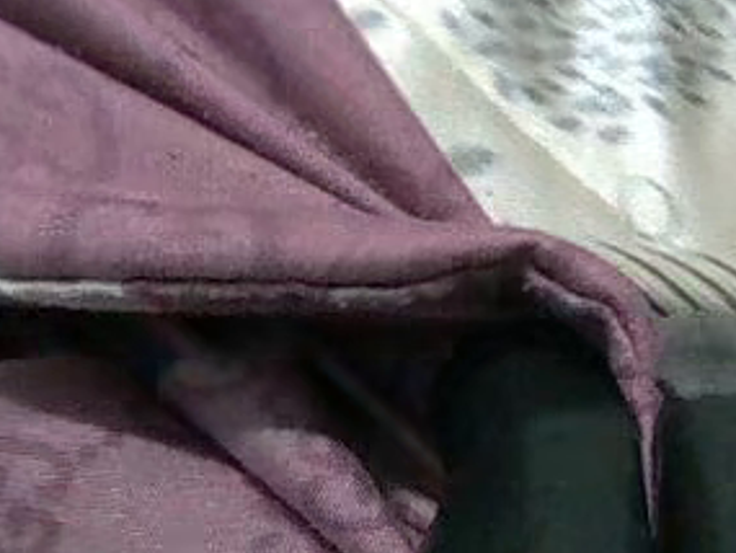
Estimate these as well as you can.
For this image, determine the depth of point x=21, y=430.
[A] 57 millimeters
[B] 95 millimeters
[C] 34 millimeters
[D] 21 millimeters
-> B
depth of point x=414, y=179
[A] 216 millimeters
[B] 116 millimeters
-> B
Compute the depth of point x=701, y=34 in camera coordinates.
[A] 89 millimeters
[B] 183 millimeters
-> B
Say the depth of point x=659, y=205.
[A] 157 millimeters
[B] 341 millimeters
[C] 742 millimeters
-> A
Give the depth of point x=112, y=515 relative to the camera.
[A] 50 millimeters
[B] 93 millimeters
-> B
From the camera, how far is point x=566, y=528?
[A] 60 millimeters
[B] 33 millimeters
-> A
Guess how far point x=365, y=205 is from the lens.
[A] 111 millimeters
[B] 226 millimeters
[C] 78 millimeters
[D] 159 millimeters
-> A
